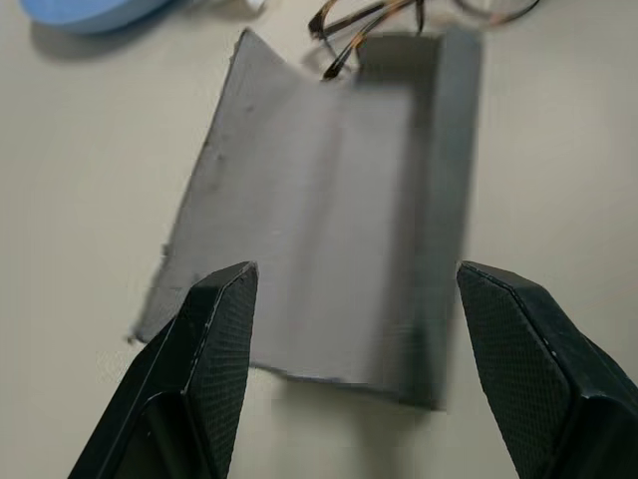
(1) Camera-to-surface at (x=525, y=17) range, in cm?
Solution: 18
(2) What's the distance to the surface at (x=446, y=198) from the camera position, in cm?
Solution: 13
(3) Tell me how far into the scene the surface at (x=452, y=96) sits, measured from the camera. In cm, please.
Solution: 14
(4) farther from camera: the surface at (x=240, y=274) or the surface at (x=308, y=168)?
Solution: surface at (x=308, y=168)
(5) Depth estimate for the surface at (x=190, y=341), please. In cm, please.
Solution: 7
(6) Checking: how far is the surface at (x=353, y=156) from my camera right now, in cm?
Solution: 18
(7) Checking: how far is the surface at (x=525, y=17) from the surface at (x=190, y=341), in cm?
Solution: 20
